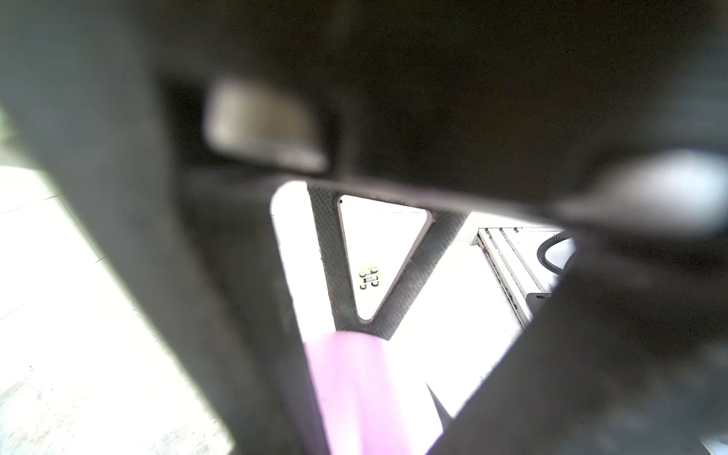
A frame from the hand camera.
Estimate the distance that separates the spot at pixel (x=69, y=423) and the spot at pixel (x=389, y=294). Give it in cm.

I get 47.0 centimeters.

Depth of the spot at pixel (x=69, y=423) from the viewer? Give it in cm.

Estimated at 31.3 centimeters.

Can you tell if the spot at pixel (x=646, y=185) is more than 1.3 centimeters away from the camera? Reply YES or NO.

YES

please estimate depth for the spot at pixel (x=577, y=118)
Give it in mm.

Depth: 29 millimeters.

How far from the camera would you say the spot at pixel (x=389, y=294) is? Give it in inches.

Somewhere near 3.7 inches.

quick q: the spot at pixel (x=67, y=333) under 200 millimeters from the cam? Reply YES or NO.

NO

